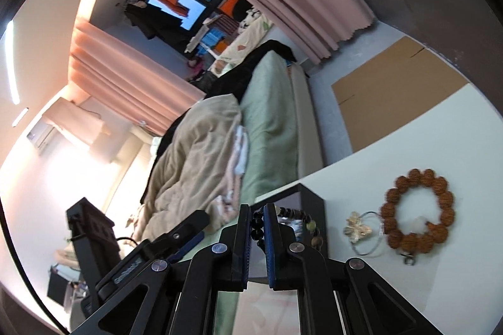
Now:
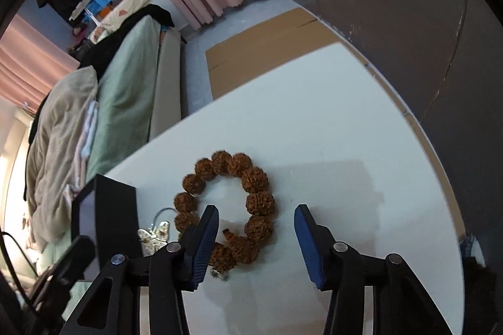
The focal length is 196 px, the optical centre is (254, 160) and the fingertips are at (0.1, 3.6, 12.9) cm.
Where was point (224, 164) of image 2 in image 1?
[420, 177]
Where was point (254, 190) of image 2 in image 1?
[442, 191]
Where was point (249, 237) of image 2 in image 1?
[443, 223]
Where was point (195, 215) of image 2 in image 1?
[395, 217]
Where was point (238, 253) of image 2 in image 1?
[439, 234]
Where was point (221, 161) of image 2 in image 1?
[418, 176]
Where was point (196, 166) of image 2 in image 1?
[396, 182]
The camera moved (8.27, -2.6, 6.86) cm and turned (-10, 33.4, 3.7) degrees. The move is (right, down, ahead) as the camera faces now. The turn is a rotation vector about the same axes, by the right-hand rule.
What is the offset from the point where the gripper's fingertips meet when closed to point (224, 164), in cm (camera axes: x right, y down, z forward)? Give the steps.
Match in image 1: (420, 177)
Lens distortion: too large to triangulate
Depth by eye ≈ 14.3 cm
Right of the camera = (x - centre x) × depth / focal length = (224 - 254) × 14.3 / 196 = -2.2 cm
Down from the camera = (y - centre y) × depth / focal length = (164 - 160) × 14.3 / 196 = 0.3 cm
From the fingertips = (right, down, depth) - fingertips = (-2.2, 0.3, 14.3) - (0.1, 3.6, 12.9) = (-2.3, -3.3, 1.4) cm
If I closed now, would that point be between the fingertips? no
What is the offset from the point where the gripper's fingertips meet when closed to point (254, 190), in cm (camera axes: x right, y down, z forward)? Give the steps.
Match in image 1: (442, 191)
Lens distortion: too large to triangulate
Depth by eye ≈ 12.6 cm
Right of the camera = (x - centre x) × depth / focal length = (254 - 254) × 12.6 / 196 = 0.0 cm
Down from the camera = (y - centre y) × depth / focal length = (190 - 160) × 12.6 / 196 = 1.9 cm
From the fingertips = (right, down, depth) - fingertips = (0.0, 1.9, 12.6) - (0.1, 3.6, 12.9) = (-0.1, -1.7, -0.3) cm
If I closed now, would that point be between the fingertips? maybe
